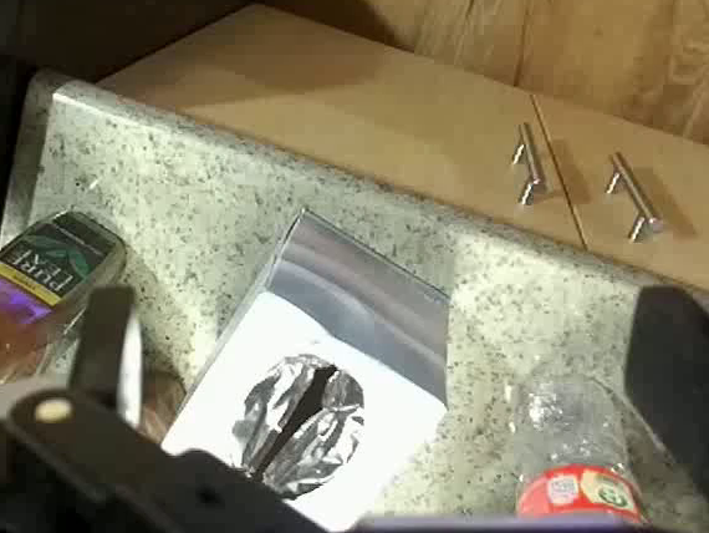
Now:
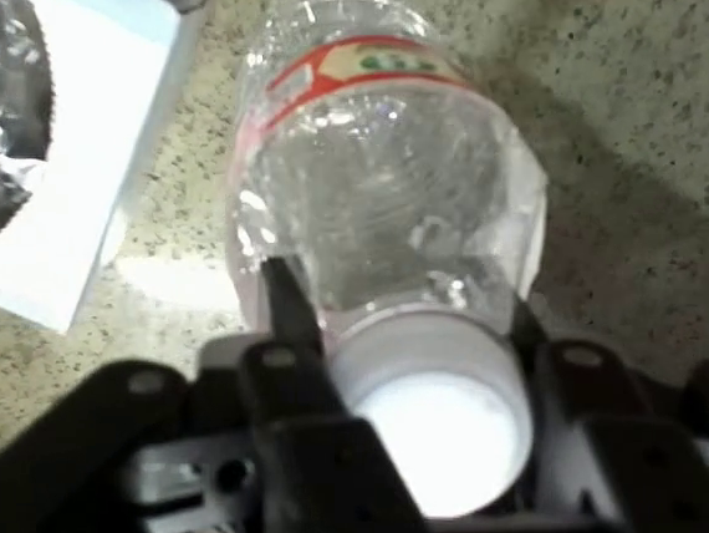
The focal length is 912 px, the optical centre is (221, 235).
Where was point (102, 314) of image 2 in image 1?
hidden
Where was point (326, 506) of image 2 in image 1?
on the gripper
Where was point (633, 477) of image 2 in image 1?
on the gripper
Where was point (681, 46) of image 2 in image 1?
out of view
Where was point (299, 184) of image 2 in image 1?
out of view
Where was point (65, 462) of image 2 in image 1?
on the gripper
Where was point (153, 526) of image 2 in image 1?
on the gripper
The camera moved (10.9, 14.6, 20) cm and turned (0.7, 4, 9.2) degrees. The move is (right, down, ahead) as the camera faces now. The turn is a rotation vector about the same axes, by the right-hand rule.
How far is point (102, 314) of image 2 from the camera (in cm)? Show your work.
In image 1: hidden, so can't triangulate
Depth by eye ≈ 46.8 cm
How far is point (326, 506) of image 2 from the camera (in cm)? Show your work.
In image 1: it moves with the camera, so can't triangulate
Depth by eye ≈ 9.0 cm
